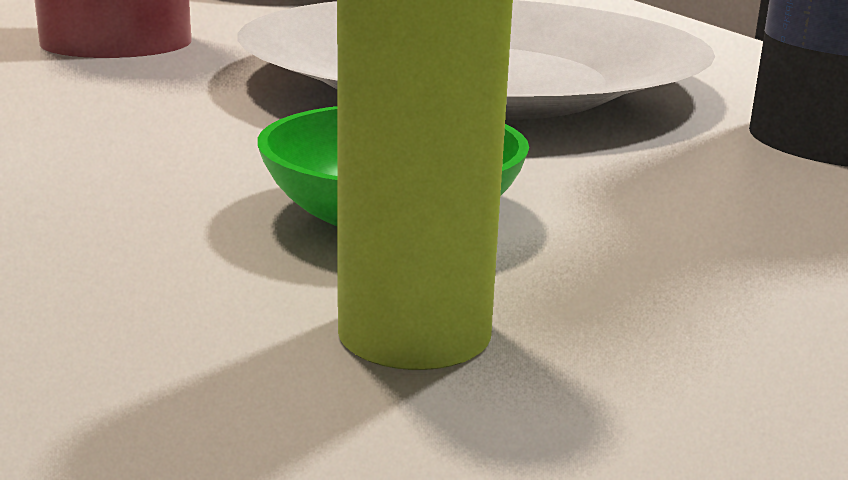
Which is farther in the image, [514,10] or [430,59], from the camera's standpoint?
[514,10]

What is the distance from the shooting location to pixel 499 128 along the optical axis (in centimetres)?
21.5

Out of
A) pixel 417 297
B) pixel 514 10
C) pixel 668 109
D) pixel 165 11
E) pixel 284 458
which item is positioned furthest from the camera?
pixel 514 10

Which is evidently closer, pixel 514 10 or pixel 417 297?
pixel 417 297

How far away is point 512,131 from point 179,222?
0.105m

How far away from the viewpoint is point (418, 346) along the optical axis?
0.223 meters

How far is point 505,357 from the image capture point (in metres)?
0.233

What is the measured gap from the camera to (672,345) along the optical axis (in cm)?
24.1

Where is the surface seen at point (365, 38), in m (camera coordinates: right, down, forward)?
(-0.012, -0.040, 0.201)

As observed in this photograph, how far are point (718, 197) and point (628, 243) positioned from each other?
0.056 meters

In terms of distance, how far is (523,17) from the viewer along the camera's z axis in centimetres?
54.5

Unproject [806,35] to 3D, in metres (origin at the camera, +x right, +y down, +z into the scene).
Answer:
(0.139, -0.074, 0.368)

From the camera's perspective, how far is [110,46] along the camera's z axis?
1.618 feet

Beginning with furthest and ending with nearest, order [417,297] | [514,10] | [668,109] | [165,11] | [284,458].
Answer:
[514,10], [165,11], [668,109], [417,297], [284,458]

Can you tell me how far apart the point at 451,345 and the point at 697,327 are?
6.6 cm

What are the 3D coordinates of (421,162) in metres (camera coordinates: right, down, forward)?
(-0.001, -0.016, 0.207)

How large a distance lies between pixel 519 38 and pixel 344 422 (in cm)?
36.1

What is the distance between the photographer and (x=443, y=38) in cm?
19.8

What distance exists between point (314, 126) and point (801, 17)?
0.183 m

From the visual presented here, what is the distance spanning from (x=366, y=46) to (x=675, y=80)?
0.740 ft

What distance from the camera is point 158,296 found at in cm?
25.7

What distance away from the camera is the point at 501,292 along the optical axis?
265 millimetres
